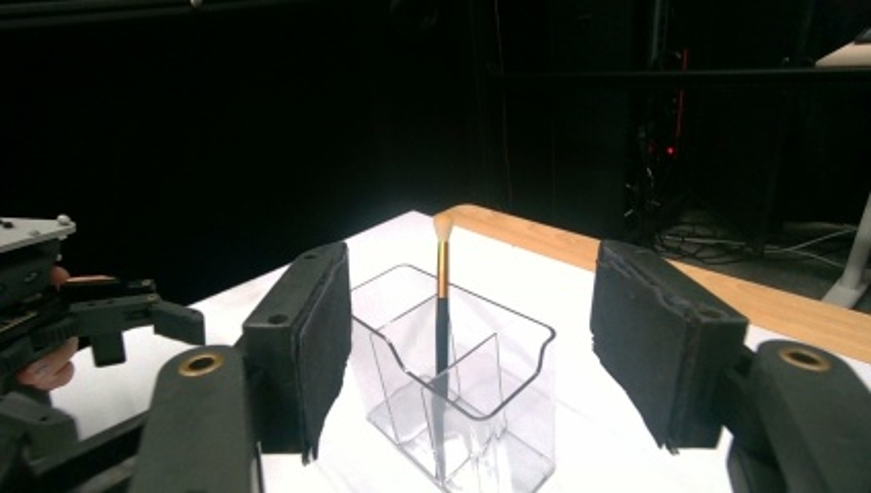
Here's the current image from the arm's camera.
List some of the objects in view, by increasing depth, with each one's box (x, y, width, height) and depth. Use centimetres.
clear plastic organizer: [351, 265, 204, 226]; 20.1 cm
makeup brush: [433, 214, 21, 269]; 28.1 cm

